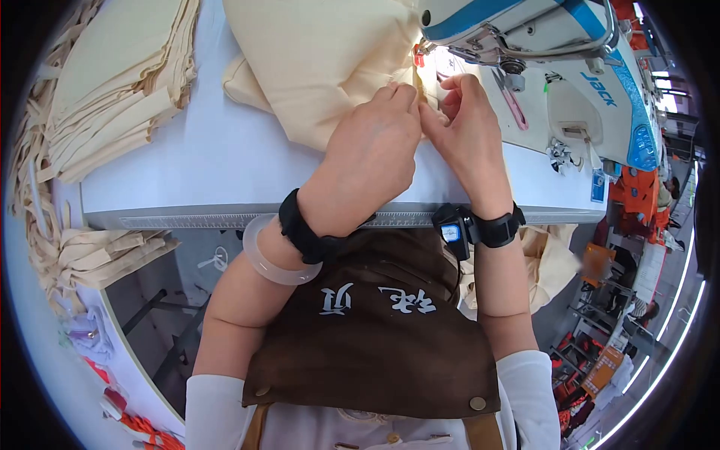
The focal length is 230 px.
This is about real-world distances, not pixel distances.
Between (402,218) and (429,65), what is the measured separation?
196 mm

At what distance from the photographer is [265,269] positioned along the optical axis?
0.180 meters

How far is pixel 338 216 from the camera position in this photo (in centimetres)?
16.3

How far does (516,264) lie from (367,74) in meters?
0.276

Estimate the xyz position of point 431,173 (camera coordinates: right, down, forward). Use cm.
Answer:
(8.5, -5.6, 26.1)

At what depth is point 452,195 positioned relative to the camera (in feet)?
0.888

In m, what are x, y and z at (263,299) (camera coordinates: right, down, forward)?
(-0.091, 0.075, 0.200)

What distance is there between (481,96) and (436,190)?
0.125 m

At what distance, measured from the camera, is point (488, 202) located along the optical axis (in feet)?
0.642

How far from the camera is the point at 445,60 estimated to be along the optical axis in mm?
221

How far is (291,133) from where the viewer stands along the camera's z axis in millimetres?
181

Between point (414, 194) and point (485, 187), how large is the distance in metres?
0.091

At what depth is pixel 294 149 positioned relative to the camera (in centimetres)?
20.9

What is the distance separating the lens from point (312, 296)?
0.278m

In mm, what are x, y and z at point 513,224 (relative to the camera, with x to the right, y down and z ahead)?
(157, 2, 198)

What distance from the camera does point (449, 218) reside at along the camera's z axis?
22.1 centimetres
